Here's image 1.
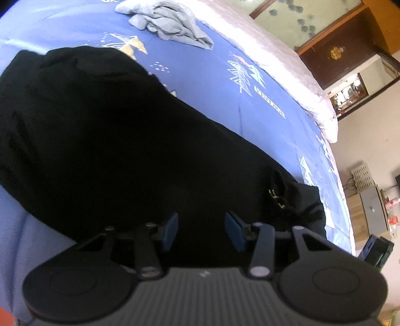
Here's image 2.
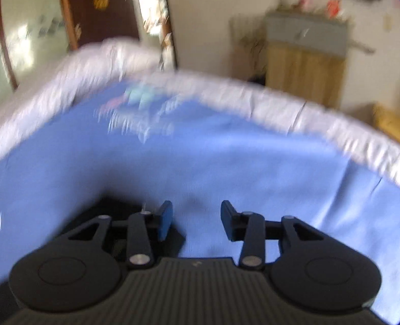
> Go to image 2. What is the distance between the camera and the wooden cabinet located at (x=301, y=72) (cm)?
around 71.3 centimetres
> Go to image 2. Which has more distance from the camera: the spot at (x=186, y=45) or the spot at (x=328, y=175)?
the spot at (x=186, y=45)
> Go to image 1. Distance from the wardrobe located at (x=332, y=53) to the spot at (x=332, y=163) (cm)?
around 195.2 centimetres
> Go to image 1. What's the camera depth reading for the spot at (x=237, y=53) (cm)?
around 62.8 centimetres
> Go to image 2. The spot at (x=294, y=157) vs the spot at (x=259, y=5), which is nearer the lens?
the spot at (x=294, y=157)
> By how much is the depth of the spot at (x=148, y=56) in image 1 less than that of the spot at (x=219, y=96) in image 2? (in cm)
13.3 centimetres
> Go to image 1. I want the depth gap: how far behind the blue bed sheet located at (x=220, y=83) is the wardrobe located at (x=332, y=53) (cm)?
around 120.8 centimetres
